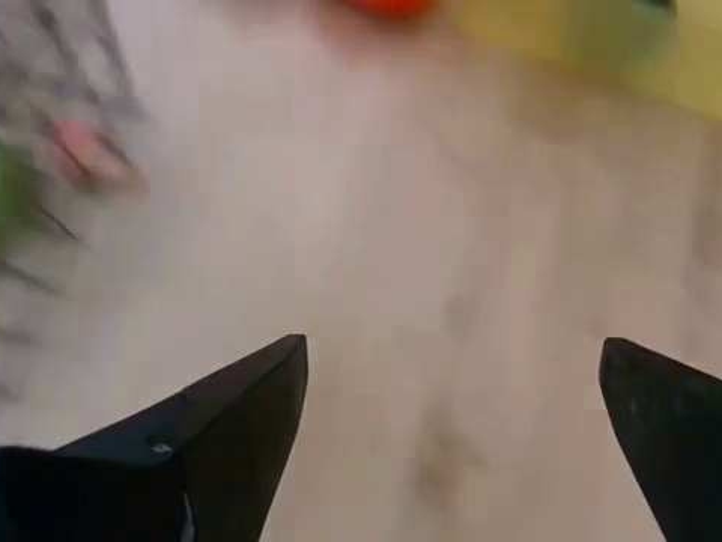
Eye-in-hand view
### please estimate depth for the point at <205, 79>
Use cm. Roughly is fine.
28 cm.

### At what distance from the camera does the point at <309, 339> appear (cm)? Roughly is fine.
26 cm.

### Which is nearer in depth, the point at <587, 383> or the point at <626, 113>?
The point at <587, 383>.

